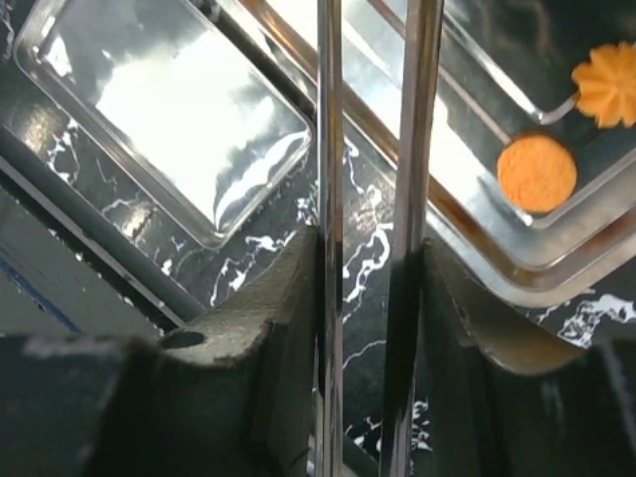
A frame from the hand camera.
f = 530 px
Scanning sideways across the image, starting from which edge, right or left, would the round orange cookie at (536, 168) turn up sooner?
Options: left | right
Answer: right
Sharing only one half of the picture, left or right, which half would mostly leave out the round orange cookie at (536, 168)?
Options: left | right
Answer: left
